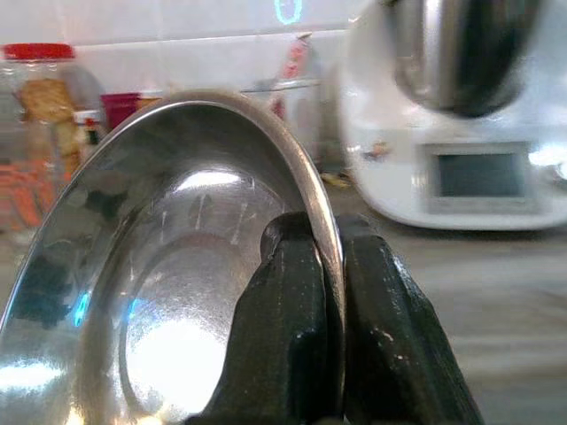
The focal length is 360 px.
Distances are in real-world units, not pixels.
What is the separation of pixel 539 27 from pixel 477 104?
13.6 centimetres

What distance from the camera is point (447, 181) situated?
15.36 inches

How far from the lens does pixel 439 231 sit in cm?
40.8

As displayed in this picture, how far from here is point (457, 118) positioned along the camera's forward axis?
1.362 feet

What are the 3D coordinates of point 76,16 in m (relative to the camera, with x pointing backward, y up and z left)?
(-0.657, 0.349, 0.380)

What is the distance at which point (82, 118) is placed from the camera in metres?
0.603

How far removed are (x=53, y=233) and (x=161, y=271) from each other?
0.184 feet

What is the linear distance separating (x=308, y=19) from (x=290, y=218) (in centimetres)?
62.9

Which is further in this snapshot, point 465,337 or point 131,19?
point 131,19

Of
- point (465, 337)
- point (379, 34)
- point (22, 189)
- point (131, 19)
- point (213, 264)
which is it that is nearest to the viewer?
point (213, 264)

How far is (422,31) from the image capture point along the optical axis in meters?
0.412

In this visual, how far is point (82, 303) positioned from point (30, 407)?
1.85 inches

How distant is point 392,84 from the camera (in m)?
0.445

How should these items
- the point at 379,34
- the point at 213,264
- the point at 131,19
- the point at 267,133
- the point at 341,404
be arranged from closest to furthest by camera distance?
the point at 341,404
the point at 267,133
the point at 213,264
the point at 379,34
the point at 131,19

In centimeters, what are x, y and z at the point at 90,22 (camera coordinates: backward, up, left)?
(-66.0, 33.9, 35.6)

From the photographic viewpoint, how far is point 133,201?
168 mm

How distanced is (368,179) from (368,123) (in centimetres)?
7.3

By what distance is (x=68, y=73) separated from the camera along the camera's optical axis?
0.632 metres

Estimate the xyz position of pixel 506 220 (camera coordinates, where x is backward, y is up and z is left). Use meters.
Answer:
(-0.369, -0.013, -0.228)

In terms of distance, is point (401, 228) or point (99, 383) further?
point (401, 228)

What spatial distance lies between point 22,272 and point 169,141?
9.5 cm

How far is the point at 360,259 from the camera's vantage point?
0.071 m

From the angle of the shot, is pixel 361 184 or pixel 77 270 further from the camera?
pixel 361 184
